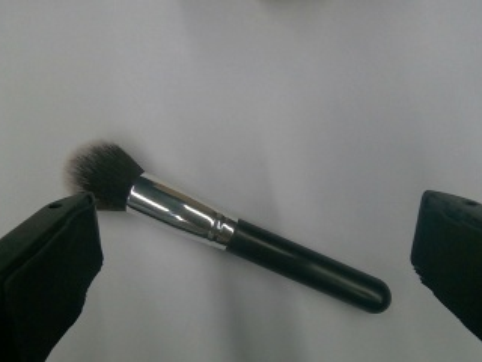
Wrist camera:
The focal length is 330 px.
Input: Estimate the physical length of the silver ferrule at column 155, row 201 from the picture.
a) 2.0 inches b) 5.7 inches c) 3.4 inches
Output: a)
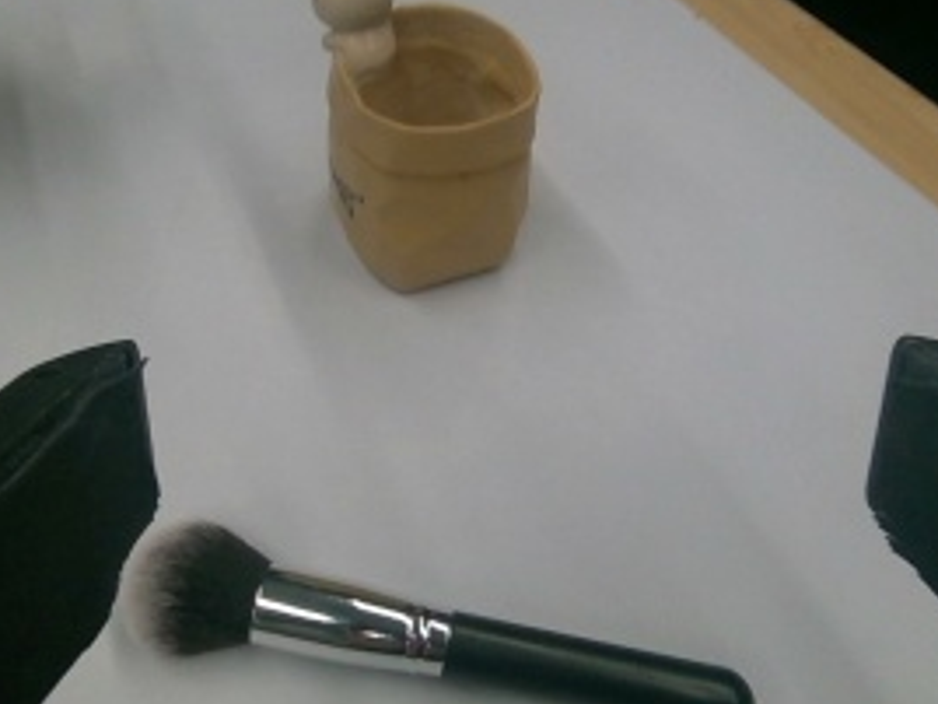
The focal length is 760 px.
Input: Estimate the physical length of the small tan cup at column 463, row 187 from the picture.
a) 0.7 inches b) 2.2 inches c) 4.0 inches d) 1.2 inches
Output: c)
